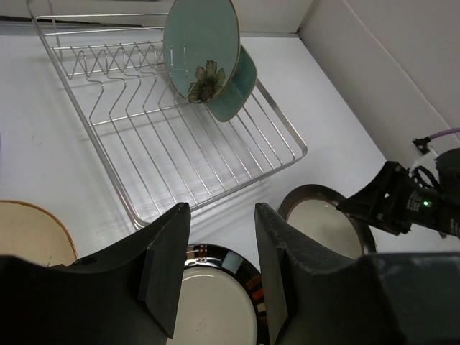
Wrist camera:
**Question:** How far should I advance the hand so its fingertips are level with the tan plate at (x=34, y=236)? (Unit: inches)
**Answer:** approx. 3.2 in

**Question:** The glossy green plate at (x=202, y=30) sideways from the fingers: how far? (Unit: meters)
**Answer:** 0.043 m left

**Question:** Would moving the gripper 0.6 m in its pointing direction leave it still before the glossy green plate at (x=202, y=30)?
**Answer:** nope

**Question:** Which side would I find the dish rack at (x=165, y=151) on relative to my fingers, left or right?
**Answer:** left

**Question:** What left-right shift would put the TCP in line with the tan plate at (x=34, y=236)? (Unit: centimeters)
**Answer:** 24.5 cm left

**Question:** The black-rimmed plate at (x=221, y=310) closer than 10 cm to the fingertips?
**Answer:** nope

